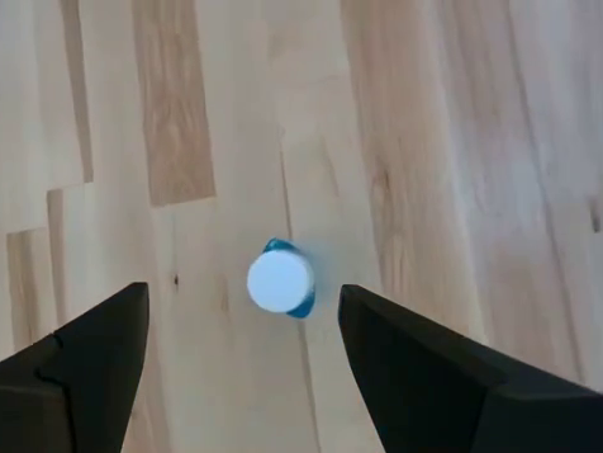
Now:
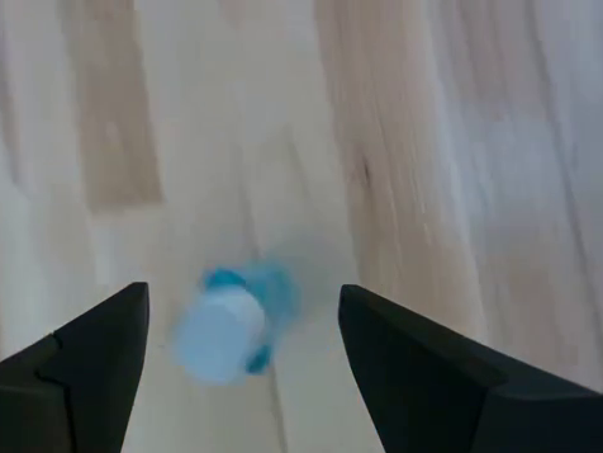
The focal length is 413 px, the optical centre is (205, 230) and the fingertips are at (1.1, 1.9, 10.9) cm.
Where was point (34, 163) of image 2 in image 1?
[104, 160]
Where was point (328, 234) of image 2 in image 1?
[354, 228]
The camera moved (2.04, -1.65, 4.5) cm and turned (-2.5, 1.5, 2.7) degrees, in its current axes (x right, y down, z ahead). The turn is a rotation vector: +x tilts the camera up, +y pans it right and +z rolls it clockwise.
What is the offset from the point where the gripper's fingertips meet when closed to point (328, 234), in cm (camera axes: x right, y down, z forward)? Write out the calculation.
In image 1: (354, 228)
Lens distortion: small
Corrected for the turn = (354, 228) rotated by (2.5, -1.5, -2.7) degrees = (341, 203)
Parallax in y = 203 - 234 = -31 px
Pixels from centre = 203 - 230 = -27 px
Depth = (focal length · move down - pixels from centre · move ahead) / parallax = (413 · (-1.65) - (-27) · 4.5) / (-31) = (-681.45 - (-121.5)) / (-31) = -559.95 / (-31) = 18.1 cm
Right of the camera = (x - centre x) · depth / focal length = (328 - 205) · 18.1 / 413 = 5.4 cm
Down from the camera = (y - centre y) · depth / focal length = (234 - 230) · 18.1 / 413 = 0.2 cm
From the fingertips = (right, down, depth) - fingertips = (5.4, 0.2, 18.1) - (1.1, 1.9, 10.9) = (4.3, -1.7, 7.2) cm
If I closed now, would that point be between the fingertips? no
